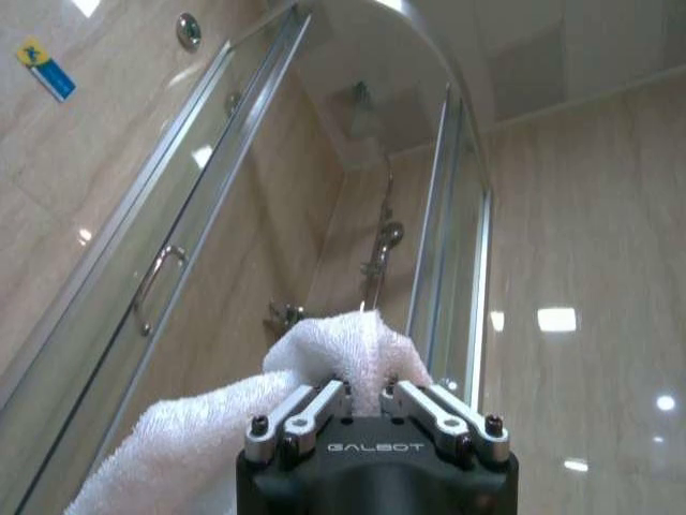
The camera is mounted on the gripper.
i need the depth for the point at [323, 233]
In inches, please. 77.9
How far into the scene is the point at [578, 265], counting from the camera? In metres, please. 1.226
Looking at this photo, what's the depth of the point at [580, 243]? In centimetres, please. 126.1
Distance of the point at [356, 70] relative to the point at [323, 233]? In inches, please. 26.3
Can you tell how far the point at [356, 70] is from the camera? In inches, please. 70.9
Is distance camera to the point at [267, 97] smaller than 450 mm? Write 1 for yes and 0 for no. 0
